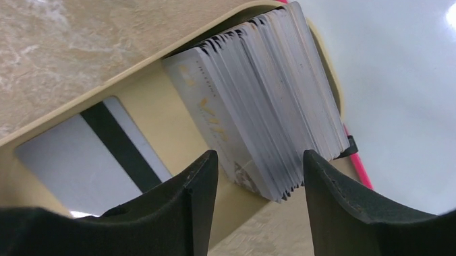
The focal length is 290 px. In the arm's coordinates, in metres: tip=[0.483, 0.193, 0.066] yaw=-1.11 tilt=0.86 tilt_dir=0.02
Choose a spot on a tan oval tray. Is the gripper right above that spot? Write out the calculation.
Tan oval tray: pixel (6, 186)
Going straight down, the gripper lands at: (260, 155)
Gap right in the picture ≈ -0.116 m
Gap up in the picture ≈ -0.013 m
Picture right, in the arm's axes = (cos(yaw), sin(yaw)) = (cos(-1.11), sin(-1.11)) = (0.445, -0.896)
Picture up, in the arm's axes = (-sin(yaw), cos(yaw)) = (0.896, 0.445)
Move = gap right · picture right + gap up · picture up = -0.116 · (0.445, -0.896) + (-0.013) · (0.896, 0.445) = (-0.063, 0.098) m
Target = tip + move = (0.483, 0.193) + (-0.063, 0.098) = (0.420, 0.291) m
Distance to move = √((-0.063)² + 0.098²) = 0.117 m
Lined up (within 0.02 m)? 0.117 ≥ 0.02, so no
